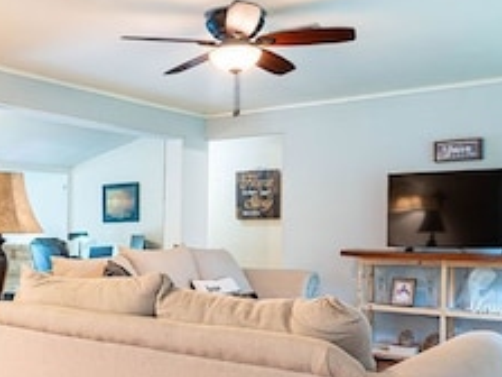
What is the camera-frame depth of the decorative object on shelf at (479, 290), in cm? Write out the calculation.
Opposite edges: (481, 267), (481, 312)
Actual size parallel to the image plane ≈ 35.8 cm
Size in pixels = 312 − 267 = 45 px
Focal length ≈ 630 px
Depth = focal length × actual size / size in pixels = 630 × 35.8 / 45 = 501.2 cm
